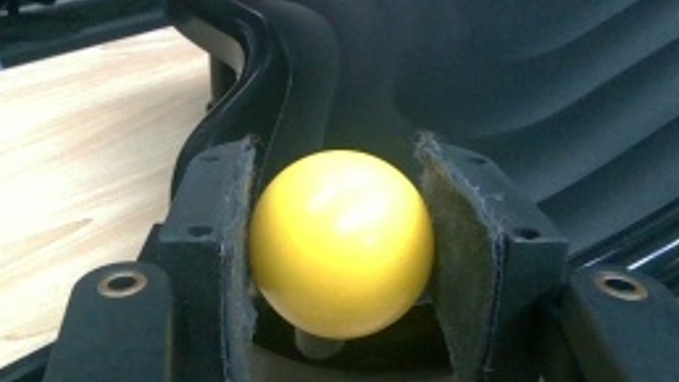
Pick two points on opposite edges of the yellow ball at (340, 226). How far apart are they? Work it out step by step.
Real size ≈ 3.0 cm
Edge pixels: (340, 151), (340, 341)
Size in the image = 341 - 151 = 190 px
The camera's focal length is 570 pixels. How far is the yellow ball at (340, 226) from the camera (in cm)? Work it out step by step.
Depth = focal length × real size / size in the image = 570 × 3.0 / 190 = 9.0 cm
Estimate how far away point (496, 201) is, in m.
0.079
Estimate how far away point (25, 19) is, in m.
1.914
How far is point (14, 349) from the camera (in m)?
0.231
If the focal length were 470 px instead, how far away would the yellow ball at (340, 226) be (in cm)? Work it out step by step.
Depth = focal length × real size / size in the image = 470 × 3.0 / 190 = 7.4 cm
